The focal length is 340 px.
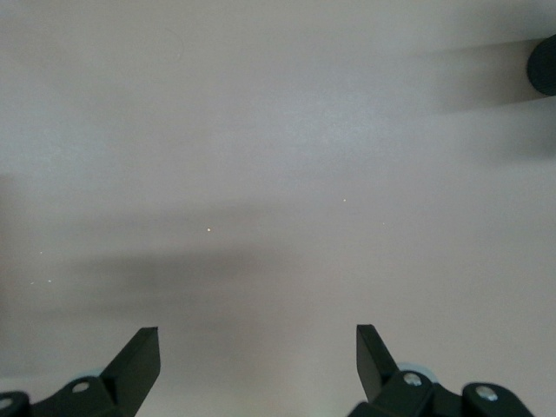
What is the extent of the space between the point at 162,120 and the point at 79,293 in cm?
35.4

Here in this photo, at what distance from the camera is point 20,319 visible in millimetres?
626

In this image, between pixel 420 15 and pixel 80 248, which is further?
pixel 80 248

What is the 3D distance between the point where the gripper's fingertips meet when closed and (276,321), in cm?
47.9

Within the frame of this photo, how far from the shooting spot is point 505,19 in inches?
21.29

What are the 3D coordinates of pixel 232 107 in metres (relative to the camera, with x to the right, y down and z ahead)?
(-0.081, -0.173, 0.568)

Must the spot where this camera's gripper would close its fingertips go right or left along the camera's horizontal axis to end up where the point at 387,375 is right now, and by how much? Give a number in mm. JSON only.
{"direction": "right", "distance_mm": 48}

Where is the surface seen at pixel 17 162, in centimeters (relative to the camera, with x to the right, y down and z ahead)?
(-46.2, -8.4, 58.6)

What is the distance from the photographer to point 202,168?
0.582 m

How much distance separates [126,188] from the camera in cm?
58.9

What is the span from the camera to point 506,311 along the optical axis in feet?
2.001

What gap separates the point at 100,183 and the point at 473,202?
2.153 feet

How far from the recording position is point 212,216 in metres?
0.594

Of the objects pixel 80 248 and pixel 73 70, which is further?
pixel 80 248

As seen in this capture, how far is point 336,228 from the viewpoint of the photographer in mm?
594

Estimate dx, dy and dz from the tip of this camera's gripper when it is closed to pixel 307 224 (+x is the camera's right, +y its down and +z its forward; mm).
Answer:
(58, -34, 430)

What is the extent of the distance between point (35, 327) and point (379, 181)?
690 millimetres

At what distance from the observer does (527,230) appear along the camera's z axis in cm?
58.8

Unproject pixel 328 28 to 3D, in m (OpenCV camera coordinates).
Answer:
(0.080, -0.298, 0.548)

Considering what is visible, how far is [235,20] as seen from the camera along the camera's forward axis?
548 mm

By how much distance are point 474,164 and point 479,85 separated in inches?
5.16

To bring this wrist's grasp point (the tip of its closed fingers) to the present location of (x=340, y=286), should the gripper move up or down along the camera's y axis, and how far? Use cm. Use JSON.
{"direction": "down", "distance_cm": 7.8}

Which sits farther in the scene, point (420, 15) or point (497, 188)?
point (497, 188)

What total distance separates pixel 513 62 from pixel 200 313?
69.1 centimetres

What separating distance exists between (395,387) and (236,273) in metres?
0.520
